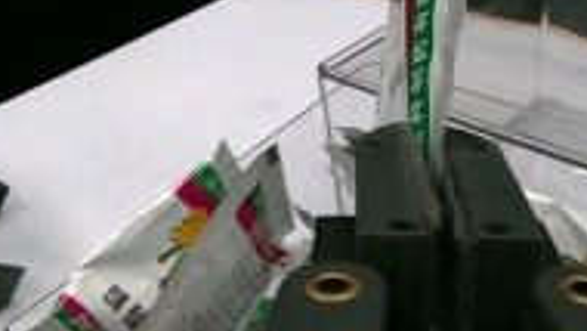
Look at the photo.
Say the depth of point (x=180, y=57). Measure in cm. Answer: It's about 54.9 cm away.
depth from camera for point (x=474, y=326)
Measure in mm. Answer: Close to 78 mm.
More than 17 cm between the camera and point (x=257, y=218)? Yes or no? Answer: yes
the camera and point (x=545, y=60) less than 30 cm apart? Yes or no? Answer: no
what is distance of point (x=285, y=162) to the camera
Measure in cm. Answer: Maybe 25.3 cm.
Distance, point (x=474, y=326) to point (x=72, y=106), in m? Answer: Roughly 0.469 m in a straight line.
